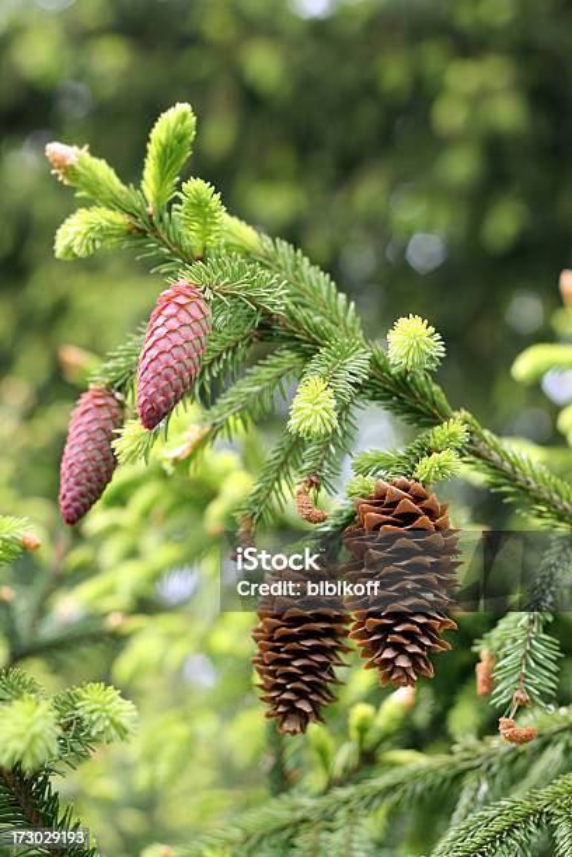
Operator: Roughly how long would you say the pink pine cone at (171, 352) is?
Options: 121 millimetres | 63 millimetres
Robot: 63 millimetres
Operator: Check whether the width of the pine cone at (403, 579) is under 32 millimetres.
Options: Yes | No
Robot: No
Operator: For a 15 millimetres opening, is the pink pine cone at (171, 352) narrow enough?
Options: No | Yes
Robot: No
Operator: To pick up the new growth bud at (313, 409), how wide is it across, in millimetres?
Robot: 19 millimetres
